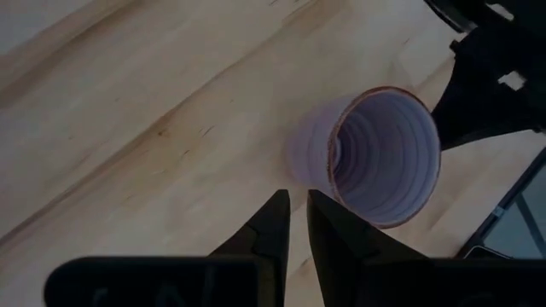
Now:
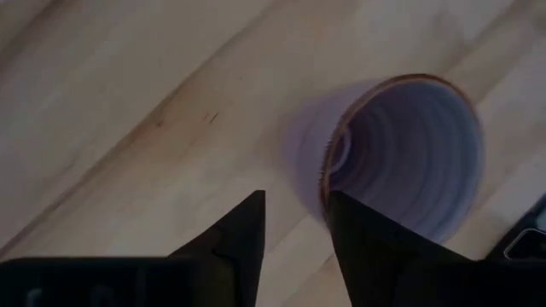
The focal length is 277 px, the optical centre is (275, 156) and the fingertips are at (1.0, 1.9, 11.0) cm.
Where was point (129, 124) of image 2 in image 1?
[134, 132]
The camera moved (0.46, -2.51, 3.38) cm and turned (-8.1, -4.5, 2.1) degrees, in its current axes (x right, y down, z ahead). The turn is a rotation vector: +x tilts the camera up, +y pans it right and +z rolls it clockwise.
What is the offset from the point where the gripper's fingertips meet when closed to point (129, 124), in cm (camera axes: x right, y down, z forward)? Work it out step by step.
Same point in image 1: (134, 132)
Lens distortion: small
Without the rotation = (134, 132) rotated by (8.1, 4.5, -2.1) degrees = (156, 98)
Parallax in x = 156 − 129 = 27 px
Pixels from centre = 156 − 275 = -119 px
Depth = (focal length × move right − pixels from centre × move ahead) ÷ parallax = (277 × 0.46 − (-119) × 3.38) ÷ 27 = (127.42 − (-402.22)) ÷ 27 = 529.64 ÷ 27 = 19.6 cm
Right of the camera = (x − centre x) × depth ÷ focal length = (129 − 275) × 19.6 ÷ 277 = -10.3 cm
Down from the camera = (y − centre y) × depth ÷ focal length = (124 − 156) × 19.6 ÷ 277 = -2.3 cm
From the fingertips = (right, down, depth) − fingertips = (-10.3, -2.3, 19.6) − (1.0, 1.9, 11.0) = (-11.3, -4.2, 8.6) cm
Between the fingers? no
